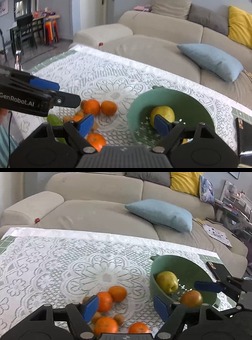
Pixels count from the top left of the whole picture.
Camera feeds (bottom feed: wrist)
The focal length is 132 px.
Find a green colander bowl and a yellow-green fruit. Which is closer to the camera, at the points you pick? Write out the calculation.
Green colander bowl: pixel (187, 263), depth ≈ 37.8 cm
Yellow-green fruit: pixel (166, 281), depth ≈ 32.4 cm
Compare the depths: 32.4 < 37.8
Closer: yellow-green fruit
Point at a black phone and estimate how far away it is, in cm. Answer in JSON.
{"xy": [215, 270], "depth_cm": 50.5}
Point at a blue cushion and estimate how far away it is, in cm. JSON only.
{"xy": [160, 214], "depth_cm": 74.8}
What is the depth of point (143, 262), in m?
0.46
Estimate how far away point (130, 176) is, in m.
1.10
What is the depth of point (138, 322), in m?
0.25
